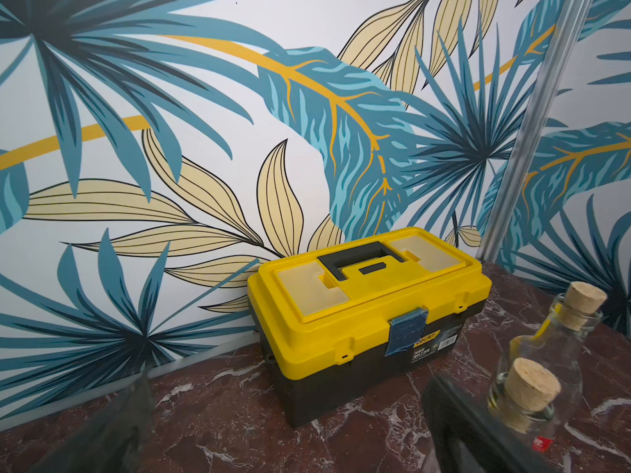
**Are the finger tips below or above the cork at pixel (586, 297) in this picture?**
Below

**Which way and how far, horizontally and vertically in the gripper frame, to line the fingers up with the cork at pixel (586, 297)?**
24.6 cm right / 6.2 cm down

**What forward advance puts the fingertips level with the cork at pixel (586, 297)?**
Approximately 11.6 cm

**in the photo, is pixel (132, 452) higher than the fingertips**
No

